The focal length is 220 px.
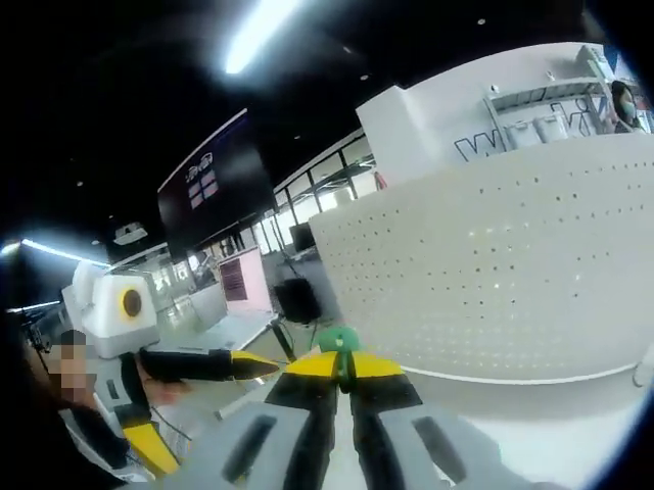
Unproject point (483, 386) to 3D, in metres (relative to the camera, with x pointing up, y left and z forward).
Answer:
(-0.246, -0.259, 0.269)

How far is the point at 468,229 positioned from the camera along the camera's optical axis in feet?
0.809

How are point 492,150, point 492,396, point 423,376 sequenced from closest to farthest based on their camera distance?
point 492,396, point 423,376, point 492,150

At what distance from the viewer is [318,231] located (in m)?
0.456

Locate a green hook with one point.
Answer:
(335,340)

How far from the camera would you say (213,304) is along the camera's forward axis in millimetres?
3408

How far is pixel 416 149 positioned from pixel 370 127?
2.528 ft

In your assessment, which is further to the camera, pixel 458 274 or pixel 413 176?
pixel 413 176

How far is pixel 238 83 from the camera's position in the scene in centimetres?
160.7

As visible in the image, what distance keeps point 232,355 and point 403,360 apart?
36.4 centimetres

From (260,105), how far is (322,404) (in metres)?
3.010

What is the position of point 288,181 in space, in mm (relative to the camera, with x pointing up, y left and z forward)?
(1842, 1376, 5421)

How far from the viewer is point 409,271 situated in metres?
0.333

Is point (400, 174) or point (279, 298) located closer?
point (400, 174)

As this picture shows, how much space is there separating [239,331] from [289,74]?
2.516m

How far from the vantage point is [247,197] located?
0.560 m

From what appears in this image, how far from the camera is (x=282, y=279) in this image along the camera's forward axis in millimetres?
3119

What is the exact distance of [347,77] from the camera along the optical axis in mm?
2022
